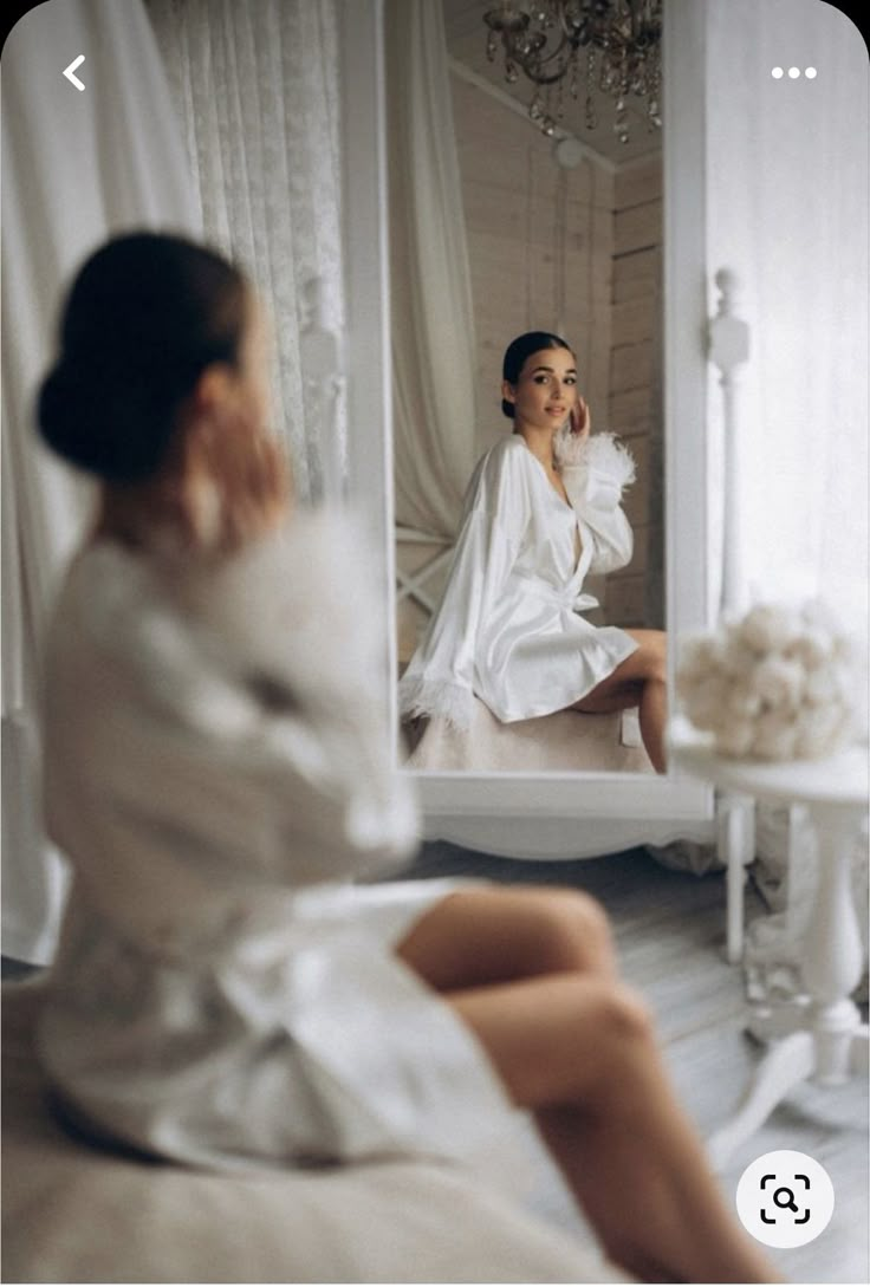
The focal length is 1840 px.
nearer the camera, the floral arrangement or the white satin robe at 240,871 - the white satin robe
Euclidean distance the white satin robe at 240,871 to the floral arrangement at 772,683 - 1.09 metres
the spot at 482,410 z-depth - 3.03 metres
the spot at 679,612 depth estimate - 3.45 metres
the spot at 569,954 depth from viewpoint - 2.28 metres
camera depth of the spot at 518,307 - 3.05 metres
the spot at 679,612 to the spot at 569,954 straight line - 1.28 metres
the spot at 518,307 → the spot at 482,410 length - 0.19 metres
